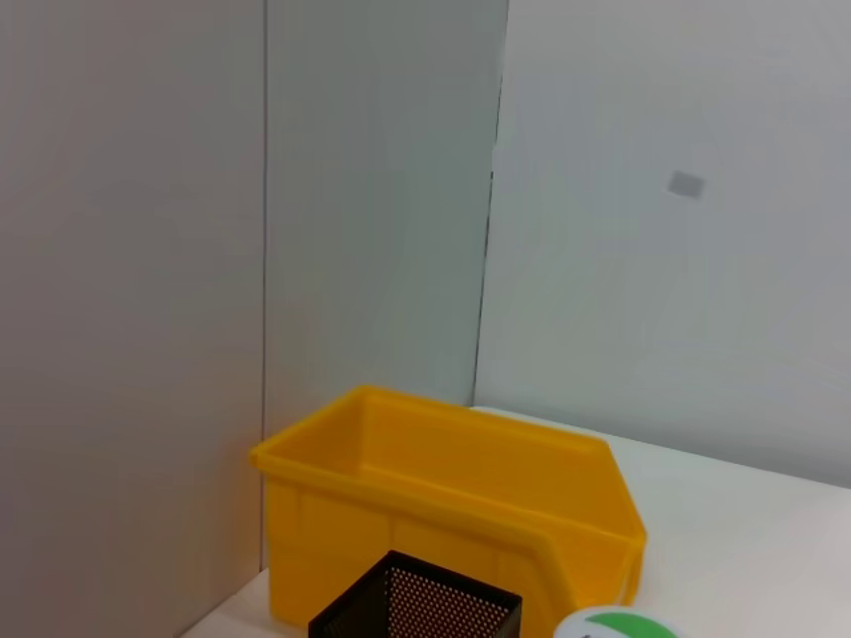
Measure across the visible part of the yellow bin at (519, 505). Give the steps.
Actual span ≈ 24.0 cm
Opposite edges: (266, 504), (640, 522)
Span in the image = √((640 - 266)² + (522 - 504)²) = 374 px
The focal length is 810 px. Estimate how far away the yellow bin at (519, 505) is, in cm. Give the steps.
Distance from the camera = focal length × actual span / span in the image = 810 × 24.0 / 374 = 52.0 cm
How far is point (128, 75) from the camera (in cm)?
39.3
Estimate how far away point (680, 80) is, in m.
0.776
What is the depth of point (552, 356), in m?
0.887
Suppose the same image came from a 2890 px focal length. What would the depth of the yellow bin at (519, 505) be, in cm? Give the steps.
Distance from the camera = focal length × actual span / span in the image = 2890 × 24.0 / 374 = 185.5 cm
